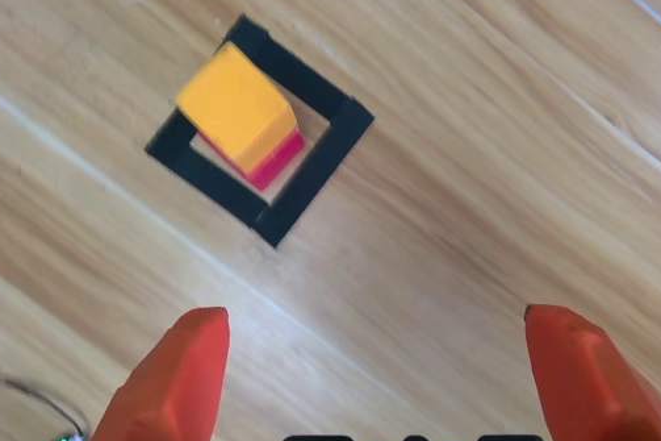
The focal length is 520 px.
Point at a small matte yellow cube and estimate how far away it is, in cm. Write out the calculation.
Pixel: (230, 100)
Edges: (200, 71), (277, 148)
Size in pixels = sqrt((277 - 200)**2 + (148 - 71)**2) = 109 px
Actual size ~ 5.1 cm
Depth = focal length * actual size / size in pixels = 520 * 5.1 / 109 = 24.3 cm
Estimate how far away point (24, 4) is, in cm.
30.9
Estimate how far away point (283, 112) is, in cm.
24.2
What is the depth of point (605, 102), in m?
0.32
